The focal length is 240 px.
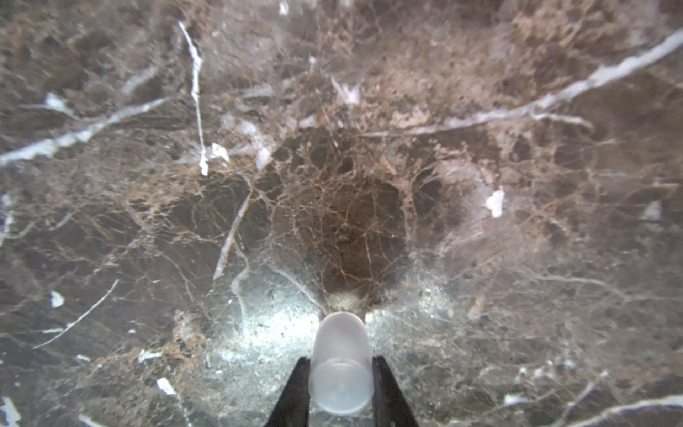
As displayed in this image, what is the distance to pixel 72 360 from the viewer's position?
0.422 feet

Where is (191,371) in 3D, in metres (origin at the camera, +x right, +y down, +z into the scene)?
(-0.079, 0.079, 0.128)

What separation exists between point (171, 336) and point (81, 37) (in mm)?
130

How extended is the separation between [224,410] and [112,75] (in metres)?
0.162

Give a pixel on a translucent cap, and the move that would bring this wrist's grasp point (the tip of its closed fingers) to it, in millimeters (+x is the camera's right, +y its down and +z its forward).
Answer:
[341, 343], offset (2, -3, 0)

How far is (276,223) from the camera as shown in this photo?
11.0 cm

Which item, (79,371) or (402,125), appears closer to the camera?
(402,125)

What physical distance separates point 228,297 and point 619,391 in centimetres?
20.5

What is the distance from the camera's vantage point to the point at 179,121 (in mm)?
102

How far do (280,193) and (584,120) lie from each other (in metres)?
0.129

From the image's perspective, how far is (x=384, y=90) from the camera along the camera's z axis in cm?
9.7

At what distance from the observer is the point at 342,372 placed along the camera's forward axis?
0.285 ft

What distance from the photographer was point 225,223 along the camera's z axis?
110 mm

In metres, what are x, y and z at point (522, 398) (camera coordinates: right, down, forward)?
(0.096, 0.091, 0.126)

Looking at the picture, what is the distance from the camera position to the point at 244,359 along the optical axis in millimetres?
125

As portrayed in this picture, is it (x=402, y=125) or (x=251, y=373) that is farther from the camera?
(x=251, y=373)

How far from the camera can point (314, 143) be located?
10.2 cm
